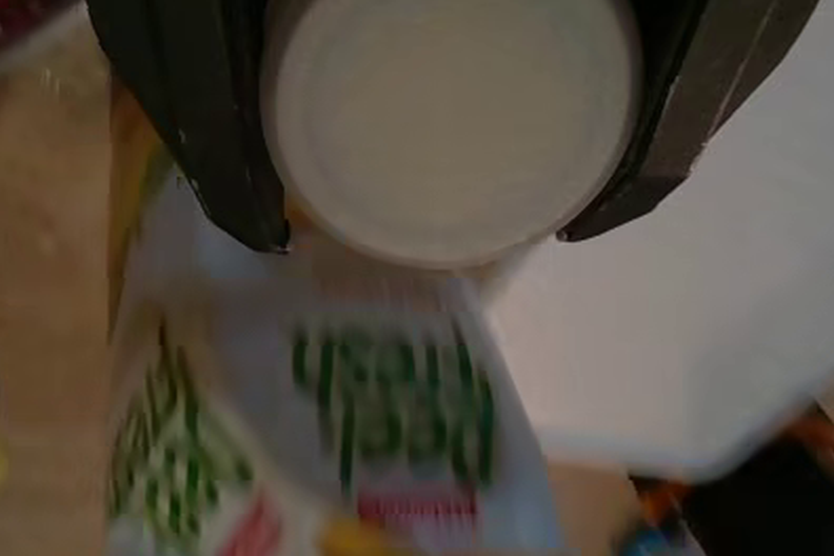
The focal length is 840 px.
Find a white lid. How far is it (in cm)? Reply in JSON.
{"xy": [451, 106], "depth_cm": 7.6}
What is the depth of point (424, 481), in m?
0.131
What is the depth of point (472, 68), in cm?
7.4
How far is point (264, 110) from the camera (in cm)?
7.8
